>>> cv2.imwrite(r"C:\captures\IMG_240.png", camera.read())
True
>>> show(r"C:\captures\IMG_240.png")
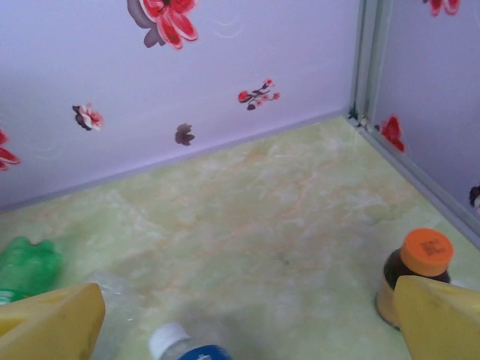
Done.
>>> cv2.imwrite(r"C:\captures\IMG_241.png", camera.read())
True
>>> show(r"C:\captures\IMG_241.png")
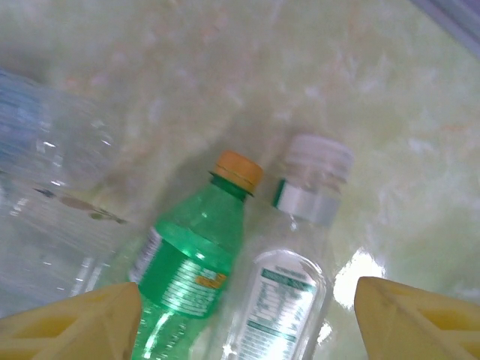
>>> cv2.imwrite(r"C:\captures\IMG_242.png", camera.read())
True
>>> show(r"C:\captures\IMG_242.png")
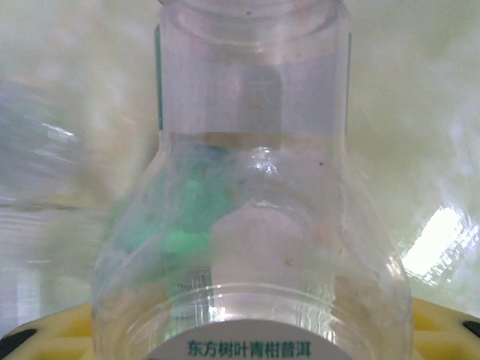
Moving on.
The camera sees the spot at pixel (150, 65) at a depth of 0.169 m.
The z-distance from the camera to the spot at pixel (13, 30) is 0.194 m.
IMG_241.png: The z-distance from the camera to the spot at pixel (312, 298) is 0.155 m.
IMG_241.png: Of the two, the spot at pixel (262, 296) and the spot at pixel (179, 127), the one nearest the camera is the spot at pixel (262, 296).
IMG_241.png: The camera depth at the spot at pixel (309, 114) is 0.217 m.
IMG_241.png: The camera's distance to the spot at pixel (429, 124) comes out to 0.211 m.
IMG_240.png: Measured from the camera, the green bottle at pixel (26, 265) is 0.307 m away.
